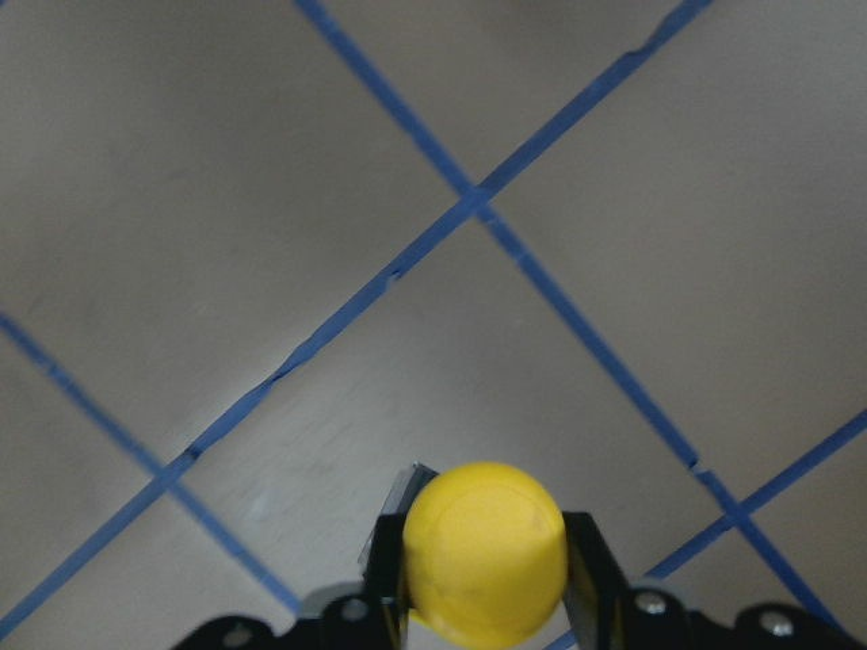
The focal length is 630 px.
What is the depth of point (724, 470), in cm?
36.7
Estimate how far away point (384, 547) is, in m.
0.139
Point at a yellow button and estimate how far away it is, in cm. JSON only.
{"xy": [482, 531], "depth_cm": 14.3}
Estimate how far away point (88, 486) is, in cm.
37.5
